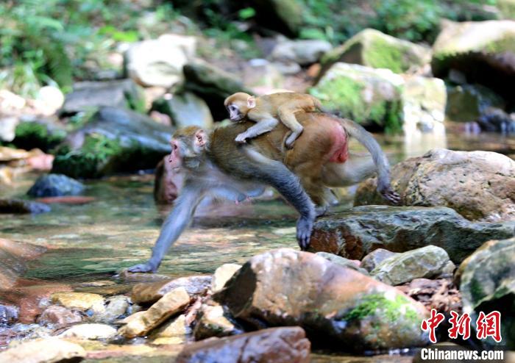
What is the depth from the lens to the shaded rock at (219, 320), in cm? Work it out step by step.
Edges: (192, 330), (243, 330)
True size parallel to the image plane ≈ 26.1 cm
Size in pixels = 243 − 192 = 51 px
Focal length ≈ 1480 px
Depth = focal length × true size / size in pixels = 1480 × 26.1 / 51 = 757.4 cm
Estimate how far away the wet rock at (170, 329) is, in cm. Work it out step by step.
Edges: (150, 342), (186, 320)
True size parallel to the image plane ≈ 23.4 cm
Size in pixels = √((186 − 150)² + (342 − 320)²) = 42 px
Depth = focal length × true size / size in pixels = 1480 × 23.4 / 42 = 824.6 cm
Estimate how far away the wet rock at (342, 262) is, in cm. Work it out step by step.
Edges: (315, 253), (368, 273)
True size parallel to the image plane ≈ 33.0 cm
Size in pixels = √((368 − 315)² + (273 − 253)²) = 57 px
Depth = focal length × true size / size in pixels = 1480 × 33.0 / 57 = 856.8 cm
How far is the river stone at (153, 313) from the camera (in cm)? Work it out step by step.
Edges: (120, 336), (188, 293)
True size parallel to the image plane ≈ 44.2 cm
Size in pixels = √((188 − 120)² + (336 − 293)²) = 80 px
Depth = focal length × true size / size in pixels = 1480 × 44.2 / 80 = 817.7 cm
